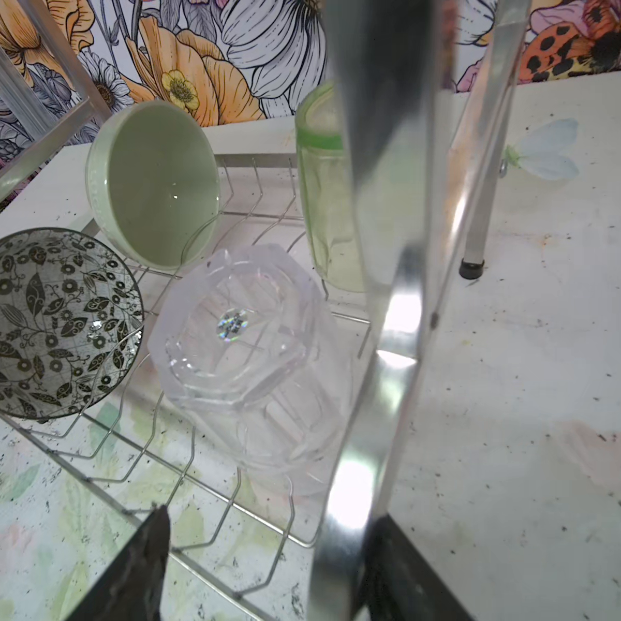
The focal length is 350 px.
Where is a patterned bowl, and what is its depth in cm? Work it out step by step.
Position in the image: (43, 311)
Edge pixels: (43, 228), (43, 419)
Size in the image = 419 - 228 = 191 px
Actual size ~ 12.4 cm
Distance from the camera = focal length * actual size / size in the image = 350 * 12.4 / 191 = 22.7 cm
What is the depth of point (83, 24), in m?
0.53
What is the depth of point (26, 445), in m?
0.32
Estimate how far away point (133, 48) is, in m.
0.53
